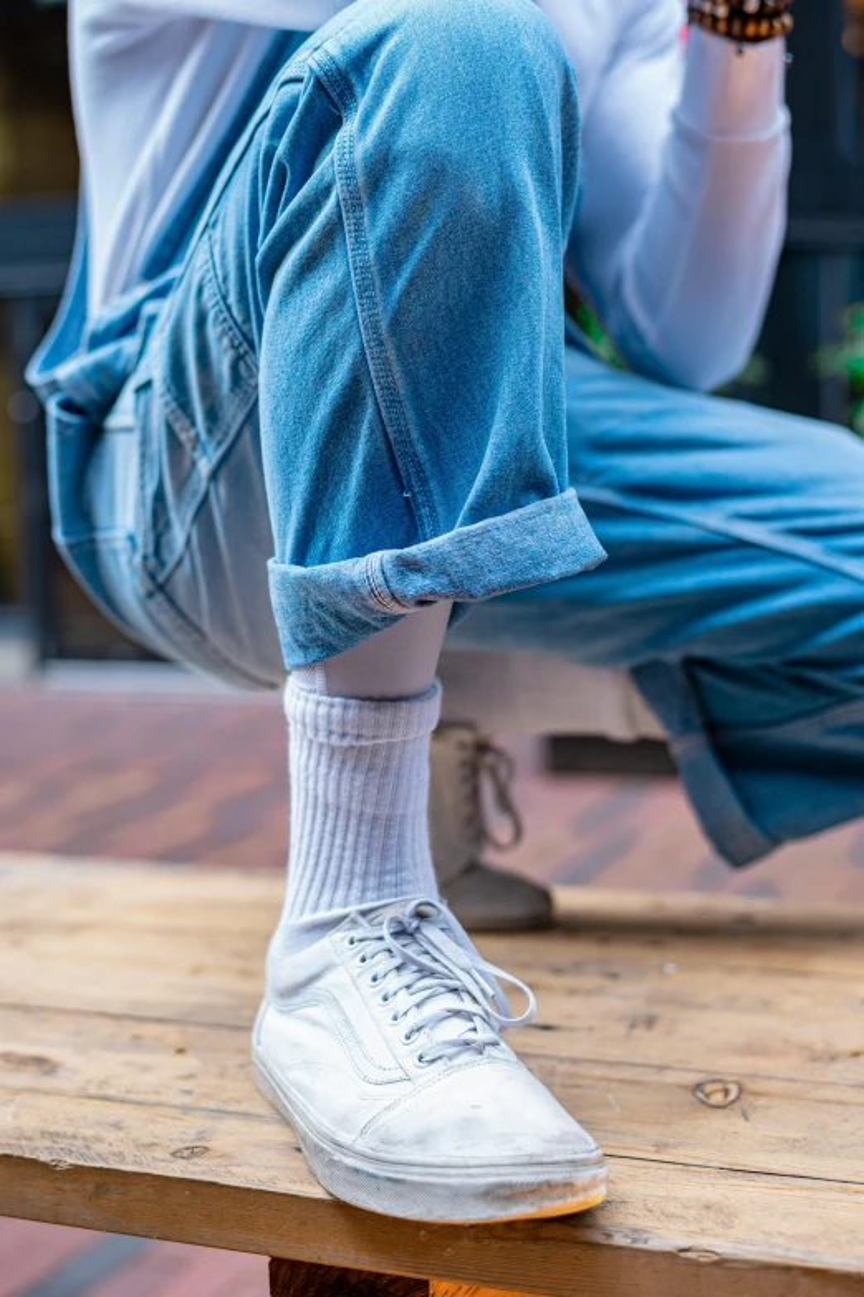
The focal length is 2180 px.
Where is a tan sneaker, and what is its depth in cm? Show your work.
Pixel: (475, 834)
Edges: (451, 725), (502, 930)
Span in the image = √((502 − 451)² + (930 − 725)²) = 211 px
True span ≈ 17.0 cm
Distance = focal length × true span ÷ span in the image = 2180 × 17.0 ÷ 211 = 175.6 cm
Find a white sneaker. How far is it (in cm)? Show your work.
Pixel: (416, 1076)
Edges: (300, 953), (552, 1215)
Span in the image = √((552 − 300)² + (1215 − 953)²) = 364 px
True span ≈ 20.1 cm
Distance = focal length × true span ÷ span in the image = 2180 × 20.1 ÷ 364 = 120.4 cm
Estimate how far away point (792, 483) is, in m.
1.57
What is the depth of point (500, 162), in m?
1.18
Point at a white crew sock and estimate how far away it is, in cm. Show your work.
Pixel: (353, 804)
Edges: (320, 937), (366, 702)
Span in the image = √((366 − 320)² + (937 − 702)²) = 239 px
True span ≈ 14.2 cm
Distance = focal length × true span ÷ span in the image = 2180 × 14.2 ÷ 239 = 129.5 cm
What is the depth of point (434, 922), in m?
1.30
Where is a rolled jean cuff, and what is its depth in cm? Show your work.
Pixel: (427, 578)
Edges: (278, 621), (590, 528)
Span in the image = √((590 − 278)² + (621 − 528)²) = 326 px
True span ≈ 17.3 cm
Distance = focal length × true span ÷ span in the image = 2180 × 17.3 ÷ 326 = 115.7 cm
